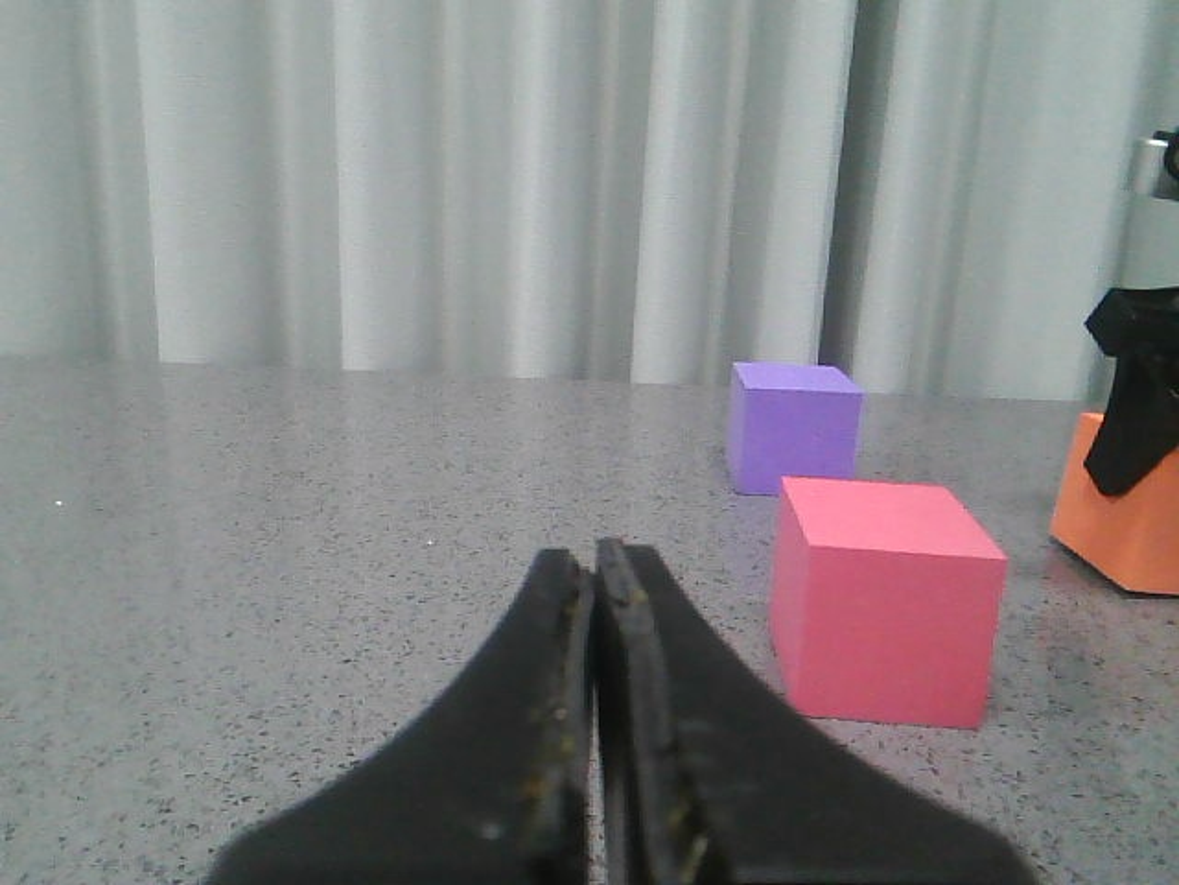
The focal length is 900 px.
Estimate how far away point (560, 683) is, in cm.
8.5
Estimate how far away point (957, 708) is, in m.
0.292
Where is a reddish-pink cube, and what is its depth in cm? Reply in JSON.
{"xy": [885, 601], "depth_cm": 28.5}
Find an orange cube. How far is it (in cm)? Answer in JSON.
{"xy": [1122, 526], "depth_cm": 39.2}
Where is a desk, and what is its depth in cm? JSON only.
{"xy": [279, 555], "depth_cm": 39.9}
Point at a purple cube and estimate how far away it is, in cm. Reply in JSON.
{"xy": [793, 424], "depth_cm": 47.8}
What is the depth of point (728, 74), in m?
0.679
